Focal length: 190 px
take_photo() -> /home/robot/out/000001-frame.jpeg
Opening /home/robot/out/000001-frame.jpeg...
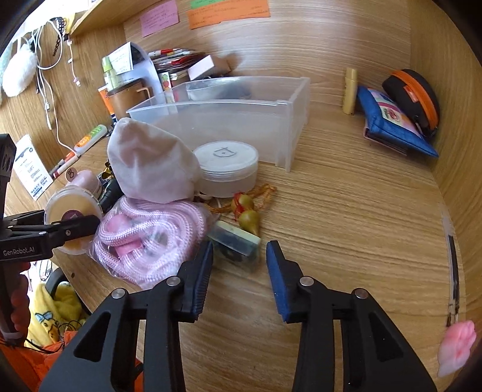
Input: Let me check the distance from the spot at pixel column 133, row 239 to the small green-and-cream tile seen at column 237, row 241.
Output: 84 mm
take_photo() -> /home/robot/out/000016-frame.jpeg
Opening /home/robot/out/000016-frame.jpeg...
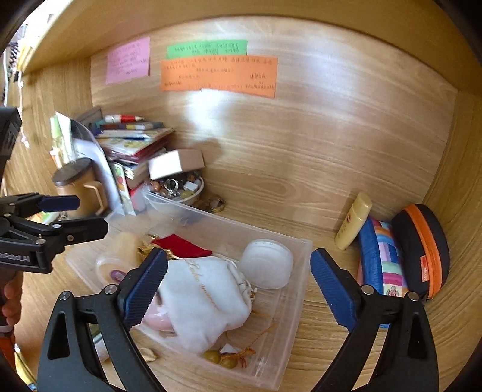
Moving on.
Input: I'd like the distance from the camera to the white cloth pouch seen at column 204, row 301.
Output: 144 mm
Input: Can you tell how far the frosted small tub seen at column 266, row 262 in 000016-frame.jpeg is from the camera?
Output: 202 mm
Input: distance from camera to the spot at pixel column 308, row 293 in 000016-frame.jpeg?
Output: 224 mm
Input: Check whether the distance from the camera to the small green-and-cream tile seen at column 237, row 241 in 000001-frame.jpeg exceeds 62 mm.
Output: Yes
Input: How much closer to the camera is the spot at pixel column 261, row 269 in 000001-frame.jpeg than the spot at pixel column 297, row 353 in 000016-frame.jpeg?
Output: 30 mm
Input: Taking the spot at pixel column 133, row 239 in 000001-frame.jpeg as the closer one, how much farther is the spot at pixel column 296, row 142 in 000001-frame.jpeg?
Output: 74 mm
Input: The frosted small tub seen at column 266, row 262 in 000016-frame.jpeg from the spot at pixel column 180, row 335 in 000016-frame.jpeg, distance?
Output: 122 mm
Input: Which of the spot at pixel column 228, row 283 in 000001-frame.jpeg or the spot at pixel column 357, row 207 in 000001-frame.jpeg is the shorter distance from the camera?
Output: The spot at pixel column 228, row 283 in 000001-frame.jpeg
